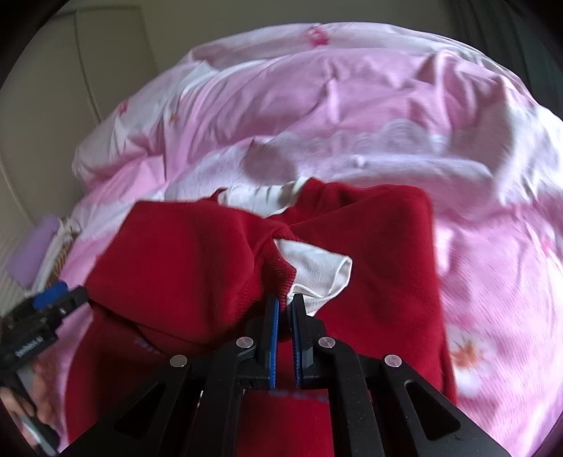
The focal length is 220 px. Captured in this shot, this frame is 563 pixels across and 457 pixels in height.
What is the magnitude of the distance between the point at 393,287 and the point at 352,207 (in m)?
0.08

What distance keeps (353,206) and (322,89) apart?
19.6 centimetres

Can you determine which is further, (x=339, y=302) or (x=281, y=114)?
(x=281, y=114)

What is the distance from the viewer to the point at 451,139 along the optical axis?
17.7 centimetres

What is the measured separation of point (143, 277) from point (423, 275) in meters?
0.21

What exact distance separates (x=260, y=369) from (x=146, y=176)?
50.3 cm

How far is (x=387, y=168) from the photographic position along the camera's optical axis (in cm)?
20.1

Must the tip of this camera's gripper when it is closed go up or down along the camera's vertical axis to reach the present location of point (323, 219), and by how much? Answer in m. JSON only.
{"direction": "up", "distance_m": 0.055}

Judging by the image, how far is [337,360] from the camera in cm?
6.4

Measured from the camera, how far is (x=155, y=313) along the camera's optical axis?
13.0cm

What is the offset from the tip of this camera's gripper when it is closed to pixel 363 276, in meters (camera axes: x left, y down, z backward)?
(-0.053, -0.013, -0.011)

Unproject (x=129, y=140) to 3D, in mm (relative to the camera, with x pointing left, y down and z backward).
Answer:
(435, -283, -444)

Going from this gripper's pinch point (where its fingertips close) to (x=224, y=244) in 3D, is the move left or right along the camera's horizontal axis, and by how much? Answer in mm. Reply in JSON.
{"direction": "left", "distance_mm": 42}

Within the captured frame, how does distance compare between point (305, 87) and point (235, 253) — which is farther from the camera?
point (305, 87)

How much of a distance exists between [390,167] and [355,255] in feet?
0.38

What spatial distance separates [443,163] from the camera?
0.16 m

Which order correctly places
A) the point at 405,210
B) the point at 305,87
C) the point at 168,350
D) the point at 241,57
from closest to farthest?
the point at 168,350, the point at 405,210, the point at 305,87, the point at 241,57

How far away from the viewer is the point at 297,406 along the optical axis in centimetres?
10.4

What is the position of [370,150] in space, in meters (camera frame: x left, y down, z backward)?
(-0.098, -0.104, -0.219)

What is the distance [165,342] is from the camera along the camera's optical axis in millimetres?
128

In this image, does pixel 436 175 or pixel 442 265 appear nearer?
pixel 442 265

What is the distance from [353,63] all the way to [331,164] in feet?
0.60

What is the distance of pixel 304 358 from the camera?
0.225 ft

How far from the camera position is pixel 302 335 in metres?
0.08

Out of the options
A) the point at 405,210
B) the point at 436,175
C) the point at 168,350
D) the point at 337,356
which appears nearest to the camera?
the point at 337,356

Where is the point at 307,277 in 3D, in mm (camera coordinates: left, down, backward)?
(-14, 22, -132)

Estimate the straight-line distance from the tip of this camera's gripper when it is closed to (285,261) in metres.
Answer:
0.03
